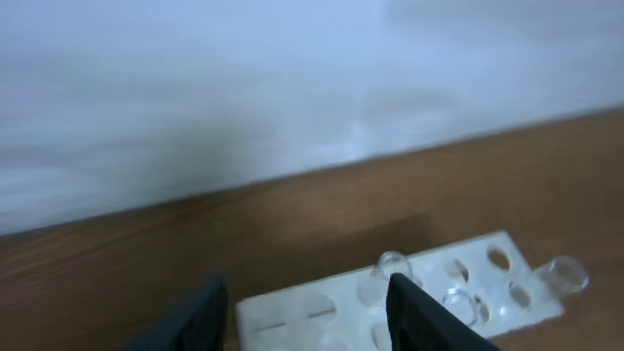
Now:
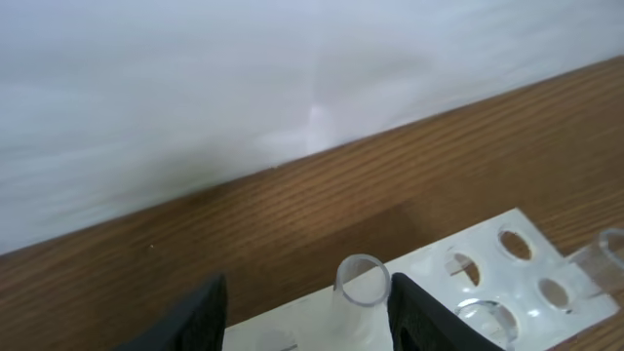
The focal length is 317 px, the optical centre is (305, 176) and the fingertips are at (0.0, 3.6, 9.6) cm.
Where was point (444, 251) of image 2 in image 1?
[445, 255]
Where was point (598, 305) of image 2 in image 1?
[549, 307]
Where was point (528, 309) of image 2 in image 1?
[499, 305]
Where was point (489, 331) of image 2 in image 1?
[471, 319]
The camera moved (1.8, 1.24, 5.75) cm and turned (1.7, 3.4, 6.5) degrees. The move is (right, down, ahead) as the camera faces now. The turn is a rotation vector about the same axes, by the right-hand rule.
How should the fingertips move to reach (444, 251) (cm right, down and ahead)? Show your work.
Same point in image 1: (445, 255)
Lens distortion: small, but the point shifts too little to triangulate reliably
Estimated depth ≈ 14.0 cm
Right of the camera = (x - centre x) * depth / focal length = (444 - 305) * 14.0 / 317 = 6.1 cm
Down from the camera = (y - centre y) * depth / focal length = (251 - 176) * 14.0 / 317 = 3.3 cm
Offset = (right, down, depth) - fingertips = (6.1, 3.3, 14.0) - (0.0, 3.6, 9.6) = (6.1, -0.3, 4.4) cm
Is that point where the fingertips would close? no
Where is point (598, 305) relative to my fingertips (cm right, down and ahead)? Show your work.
Same point in image 1: (549, 307)
Lens distortion: small
Without the rotation = (549, 307) rotated by (-1.7, -3.4, -6.5) degrees = (536, 285)
Shift in x = 536 - 598 = -62 px
Pixels from centre = 536 - 305 = 231 px
Depth = (focal length * move right - pixels from centre * move ahead) / shift = (317 * 1.8 - 231 * 5.75) / (-62) = (570.6 - 1328.25) / (-62) = -757.65 / (-62) = 12.2 cm
Right of the camera = (x - centre x) * depth / focal length = (598 - 305) * 12.2 / 317 = 11.3 cm
Down from the camera = (y - centre y) * depth / focal length = (305 - 176) * 12.2 / 317 = 5.0 cm
Offset = (right, down, depth) - fingertips = (11.3, 5.0, 12.2) - (0.0, 3.6, 9.6) = (11.3, 1.4, 2.6) cm
Is that point where the fingertips would close? no
